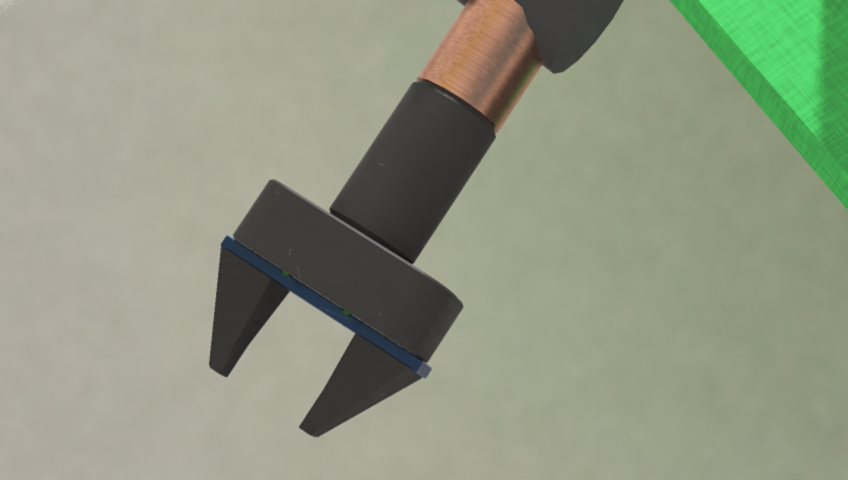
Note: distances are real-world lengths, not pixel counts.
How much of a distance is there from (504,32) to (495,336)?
103.5 cm

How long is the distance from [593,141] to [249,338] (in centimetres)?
112.2

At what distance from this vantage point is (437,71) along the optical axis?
0.789m

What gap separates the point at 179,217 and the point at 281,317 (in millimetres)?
159

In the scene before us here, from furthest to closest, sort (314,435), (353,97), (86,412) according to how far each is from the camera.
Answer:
(353,97) > (86,412) > (314,435)

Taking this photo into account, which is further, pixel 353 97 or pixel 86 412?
pixel 353 97

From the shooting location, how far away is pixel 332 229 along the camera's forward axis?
2.541ft

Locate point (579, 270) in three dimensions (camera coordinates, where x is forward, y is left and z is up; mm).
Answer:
(1827, -164, -32)

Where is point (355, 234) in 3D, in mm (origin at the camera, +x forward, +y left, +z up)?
(772, 31, 2)

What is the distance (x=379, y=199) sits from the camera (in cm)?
77.7

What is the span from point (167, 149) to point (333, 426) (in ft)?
3.726

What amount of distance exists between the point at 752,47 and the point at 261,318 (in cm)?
37.3

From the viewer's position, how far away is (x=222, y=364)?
0.793 m

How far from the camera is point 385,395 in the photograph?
786mm

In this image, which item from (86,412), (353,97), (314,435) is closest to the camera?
(314,435)

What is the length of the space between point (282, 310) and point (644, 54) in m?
0.493

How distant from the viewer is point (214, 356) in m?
0.795

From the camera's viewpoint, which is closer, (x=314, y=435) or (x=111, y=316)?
(x=314, y=435)

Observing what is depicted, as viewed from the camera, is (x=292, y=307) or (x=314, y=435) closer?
(x=314, y=435)

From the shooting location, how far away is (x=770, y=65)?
1.011 meters

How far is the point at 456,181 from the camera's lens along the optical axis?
78.9 cm

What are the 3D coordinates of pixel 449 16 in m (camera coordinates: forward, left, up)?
(1.936, -0.029, 0.250)

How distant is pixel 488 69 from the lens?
78.4 cm
